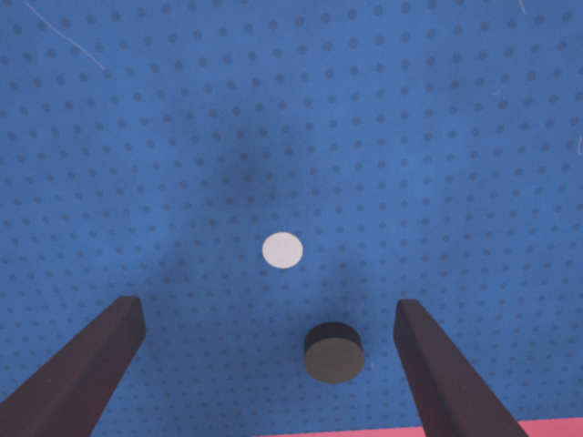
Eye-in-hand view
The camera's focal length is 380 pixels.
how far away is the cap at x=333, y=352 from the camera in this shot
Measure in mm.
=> 253mm
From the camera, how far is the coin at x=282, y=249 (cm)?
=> 23.8cm
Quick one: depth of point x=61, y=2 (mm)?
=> 186mm
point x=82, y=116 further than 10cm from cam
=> Yes
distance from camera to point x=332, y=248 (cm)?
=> 23.9cm
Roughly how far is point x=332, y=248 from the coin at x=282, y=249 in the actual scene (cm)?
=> 3.1cm
